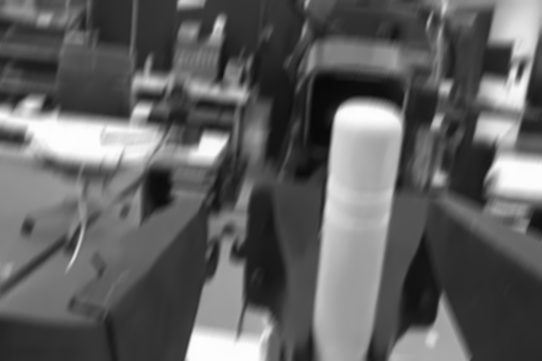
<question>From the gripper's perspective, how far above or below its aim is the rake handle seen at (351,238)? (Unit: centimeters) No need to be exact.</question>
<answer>1 cm down.</answer>
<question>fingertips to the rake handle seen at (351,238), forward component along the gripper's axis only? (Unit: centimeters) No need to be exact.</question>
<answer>1 cm.</answer>
